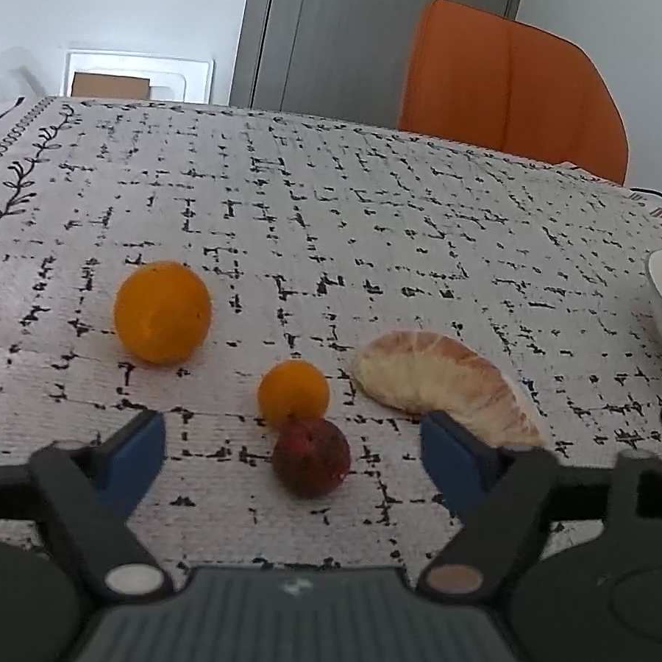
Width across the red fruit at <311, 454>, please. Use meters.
Close to 0.024 meters.
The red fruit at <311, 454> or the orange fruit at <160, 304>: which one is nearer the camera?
The red fruit is closer to the camera.
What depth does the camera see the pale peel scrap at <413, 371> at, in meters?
I'd say 0.214 meters.
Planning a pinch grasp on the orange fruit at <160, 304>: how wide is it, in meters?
0.037 meters wide.
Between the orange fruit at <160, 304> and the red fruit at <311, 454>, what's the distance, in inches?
Looks like 3.0 inches.
